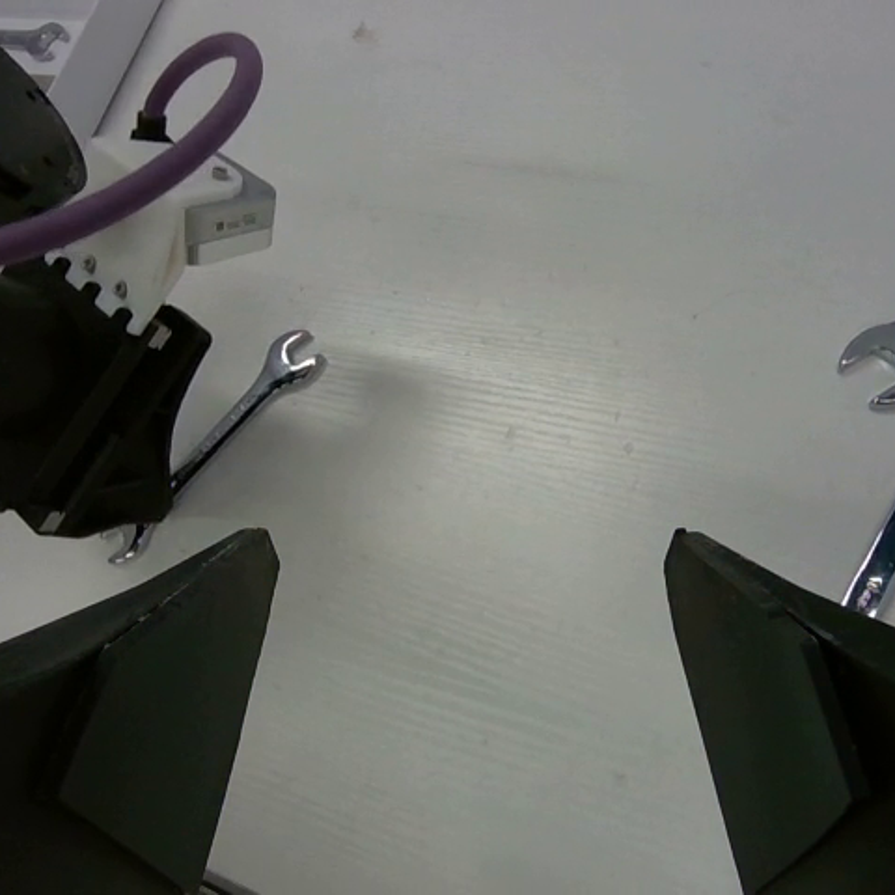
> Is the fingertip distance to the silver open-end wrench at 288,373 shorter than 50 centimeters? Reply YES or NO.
YES
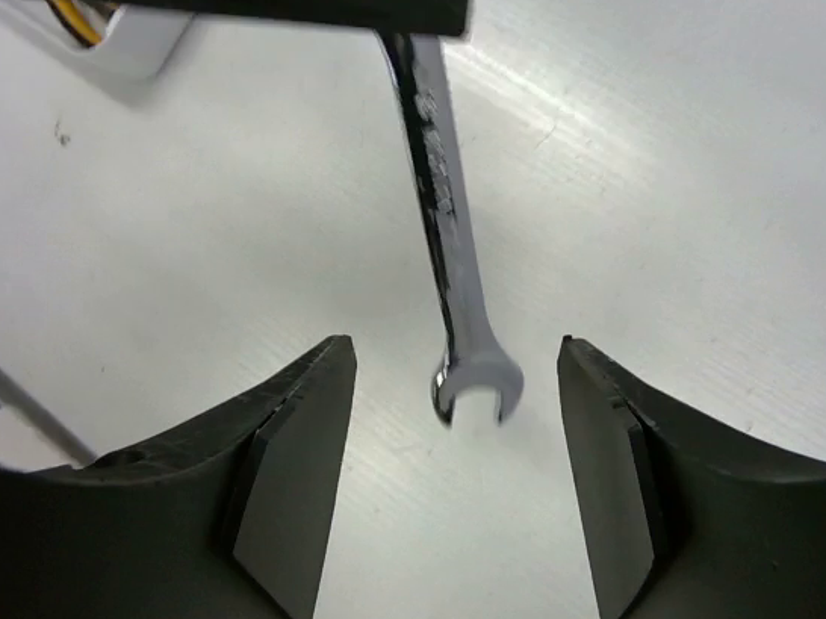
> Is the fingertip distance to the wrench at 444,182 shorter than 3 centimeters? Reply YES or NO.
NO
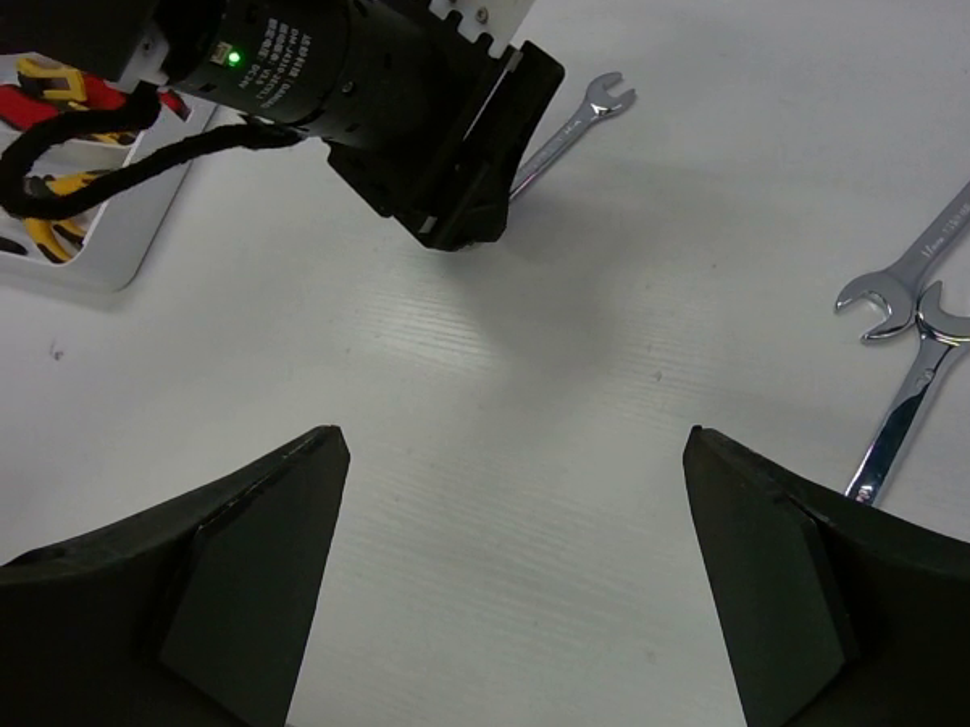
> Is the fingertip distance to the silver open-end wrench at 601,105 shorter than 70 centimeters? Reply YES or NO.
YES
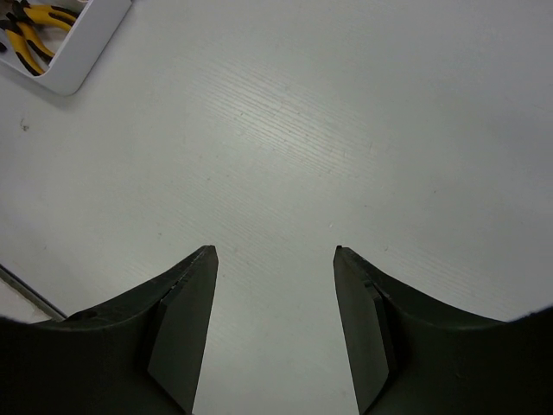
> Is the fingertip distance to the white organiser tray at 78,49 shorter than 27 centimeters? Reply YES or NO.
NO
